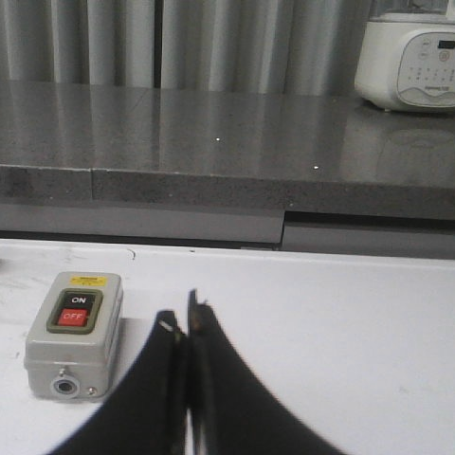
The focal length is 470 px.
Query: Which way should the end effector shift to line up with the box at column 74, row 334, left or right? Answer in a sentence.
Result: The box at column 74, row 334 lies to the gripper's left.
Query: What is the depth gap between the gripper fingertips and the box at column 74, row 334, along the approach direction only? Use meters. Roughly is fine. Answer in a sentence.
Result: The remaining forward travel before the fingers are even with the box at column 74, row 334 is 0.18 m.
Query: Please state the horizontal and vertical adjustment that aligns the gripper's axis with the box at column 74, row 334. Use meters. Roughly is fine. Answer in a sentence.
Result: The in-plane displacement from the gripper axis to the box at column 74, row 334 amounts to 0.08 m left and 0.12 m down.
